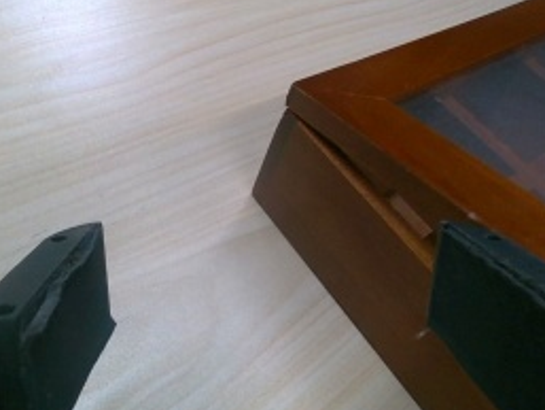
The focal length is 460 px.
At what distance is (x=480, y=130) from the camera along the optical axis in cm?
18.1

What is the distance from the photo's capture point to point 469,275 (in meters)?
0.087

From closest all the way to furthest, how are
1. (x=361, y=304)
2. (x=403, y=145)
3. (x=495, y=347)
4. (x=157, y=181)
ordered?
1. (x=495, y=347)
2. (x=403, y=145)
3. (x=361, y=304)
4. (x=157, y=181)

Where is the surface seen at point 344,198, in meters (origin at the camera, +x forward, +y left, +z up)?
(0.160, -0.024, 0.002)

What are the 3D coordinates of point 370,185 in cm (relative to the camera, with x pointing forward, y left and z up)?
(15.5, -3.1, 0.6)

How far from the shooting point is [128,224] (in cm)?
17.9

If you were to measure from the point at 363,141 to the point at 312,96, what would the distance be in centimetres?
2.4

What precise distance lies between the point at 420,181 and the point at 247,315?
7.8 cm

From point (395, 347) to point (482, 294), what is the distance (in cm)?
9.2

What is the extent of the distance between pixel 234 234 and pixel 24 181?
0.087 meters

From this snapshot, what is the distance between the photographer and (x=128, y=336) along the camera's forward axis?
0.154 m

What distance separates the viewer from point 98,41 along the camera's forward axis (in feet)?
0.761

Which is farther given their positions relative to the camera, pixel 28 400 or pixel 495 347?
pixel 495 347

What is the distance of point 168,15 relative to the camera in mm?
259

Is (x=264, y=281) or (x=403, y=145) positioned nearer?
(x=403, y=145)

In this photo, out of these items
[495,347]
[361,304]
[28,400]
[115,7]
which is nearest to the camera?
[28,400]

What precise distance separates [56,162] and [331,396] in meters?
0.142

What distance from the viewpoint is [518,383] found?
0.246ft

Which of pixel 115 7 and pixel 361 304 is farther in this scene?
pixel 115 7

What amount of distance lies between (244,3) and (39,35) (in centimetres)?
12.3

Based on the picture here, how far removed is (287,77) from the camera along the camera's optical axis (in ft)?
0.840

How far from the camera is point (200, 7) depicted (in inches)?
10.65

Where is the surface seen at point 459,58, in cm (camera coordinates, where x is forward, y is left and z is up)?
(20.3, -7.7, 6.1)
